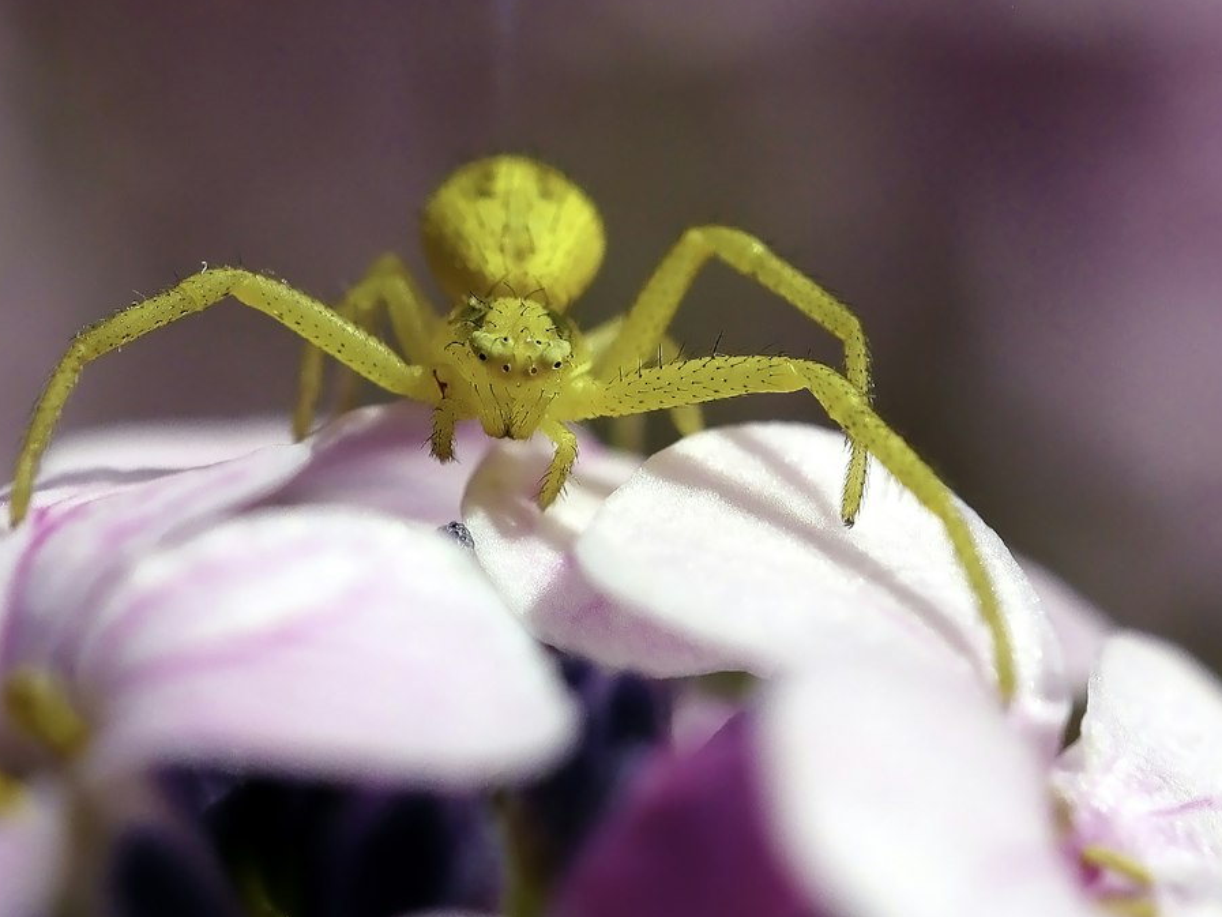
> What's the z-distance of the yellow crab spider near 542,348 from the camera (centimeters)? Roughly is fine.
7 cm.
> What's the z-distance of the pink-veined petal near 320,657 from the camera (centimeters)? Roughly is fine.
5 cm.
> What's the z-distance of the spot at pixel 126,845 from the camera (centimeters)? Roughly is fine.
5 cm.
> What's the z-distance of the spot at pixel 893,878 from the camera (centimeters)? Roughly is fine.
5 cm.
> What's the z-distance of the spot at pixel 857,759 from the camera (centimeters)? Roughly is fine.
5 cm.
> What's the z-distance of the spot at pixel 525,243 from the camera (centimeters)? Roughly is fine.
7 cm.
